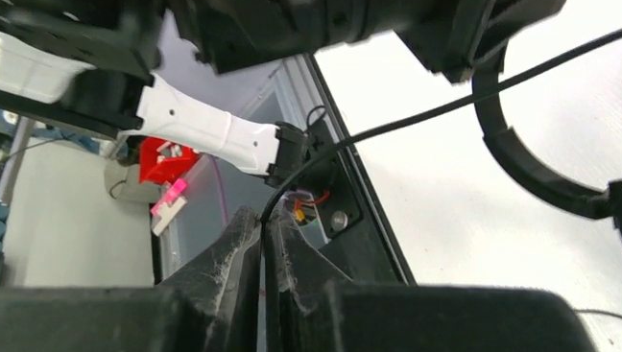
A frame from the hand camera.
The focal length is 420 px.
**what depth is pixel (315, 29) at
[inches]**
6.4 in

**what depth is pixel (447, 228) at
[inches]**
19.9 in

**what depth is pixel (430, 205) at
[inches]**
20.8 in

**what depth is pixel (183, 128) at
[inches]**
17.4 in

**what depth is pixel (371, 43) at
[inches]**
26.1 in

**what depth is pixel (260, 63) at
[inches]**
6.6 in

